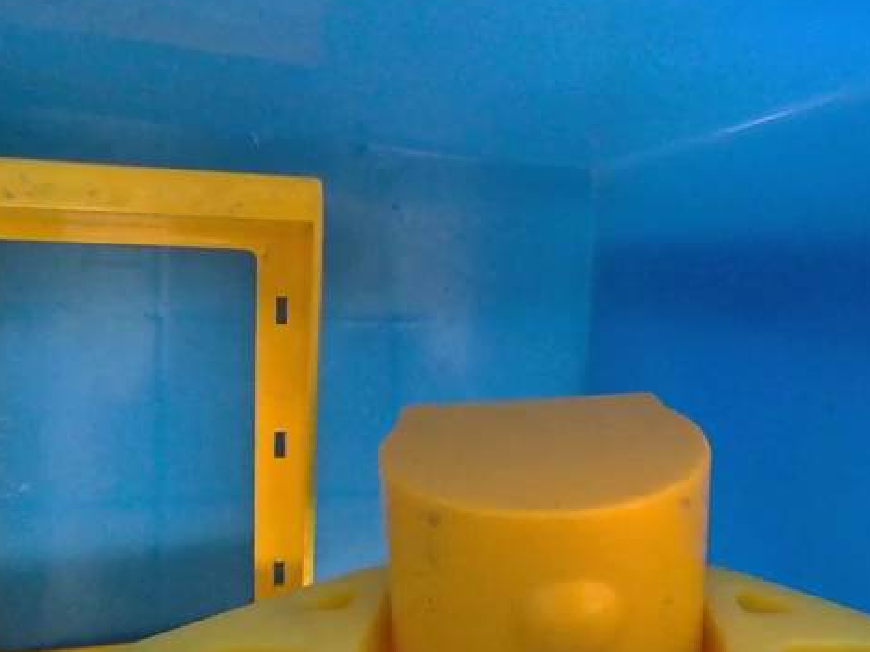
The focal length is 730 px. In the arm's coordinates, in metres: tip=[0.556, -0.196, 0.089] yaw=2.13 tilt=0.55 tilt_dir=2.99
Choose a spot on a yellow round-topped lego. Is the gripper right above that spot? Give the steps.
Yellow round-topped lego: at (545, 519)
Going straight down, the gripper lands at: (544, 606)
Offset right in the picture ≈ -0.011 m
Offset up in the picture ≈ 0.021 m
Picture right, in the arm's axes = (cos(yaw), sin(yaw)) = (cos(2.13), sin(2.13)) = (-0.531, 0.848)
Picture up, in the arm's axes = (-sin(yaw), cos(yaw)) = (-0.848, -0.531)
Move = offset right · picture right + offset up · picture up = -0.011 · (-0.531, 0.848) + 0.021 · (-0.848, -0.531) = (-0.012, -0.020) m
Target = tip + move = (0.556, -0.196) + (-0.012, -0.020) = (0.544, -0.216) m
Distance to move = √((-0.012)² + (-0.020)²) = 0.023 m
Lined up (within 0.02 m)? 0.023 ≥ 0.02, so no
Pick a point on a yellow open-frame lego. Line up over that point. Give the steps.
Yellow open-frame lego: at (121, 212)
Going straight down, the gripper lands at: (544, 606)
Offset right in the picture ≈ -0.050 m
Offset up in the picture ≈ 0.052 m
Picture right, in the arm's axes = (cos(yaw), sin(yaw)) = (cos(2.13), sin(2.13)) = (-0.531, 0.848)
Picture up, in the arm's axes = (-sin(yaw), cos(yaw)) = (-0.848, -0.531)
Move = offset right · picture right + offset up · picture up = -0.050 · (-0.531, 0.848) + 0.052 · (-0.848, -0.531) = (-0.018, -0.070) m
Target = tip + move = (0.556, -0.196) + (-0.018, -0.070) = (0.538, -0.266) m
Distance to move = √((-0.018)² + (-0.070)²) = 0.072 m
Lined up already (within 0.02 m)? 0.072 ≥ 0.02, so no
